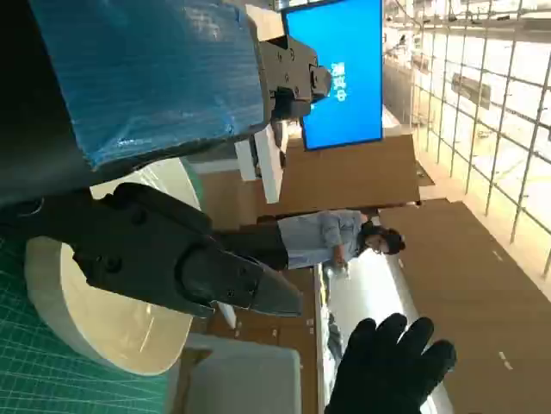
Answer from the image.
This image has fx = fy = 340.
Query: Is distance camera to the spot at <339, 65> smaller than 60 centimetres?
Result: No.
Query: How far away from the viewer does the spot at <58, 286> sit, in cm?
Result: 22.5
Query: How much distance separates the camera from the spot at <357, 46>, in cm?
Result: 124.3
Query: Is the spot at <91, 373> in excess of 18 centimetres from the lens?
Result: Yes.
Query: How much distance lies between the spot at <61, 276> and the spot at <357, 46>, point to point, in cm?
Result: 128.8
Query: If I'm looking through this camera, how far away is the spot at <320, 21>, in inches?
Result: 47.1
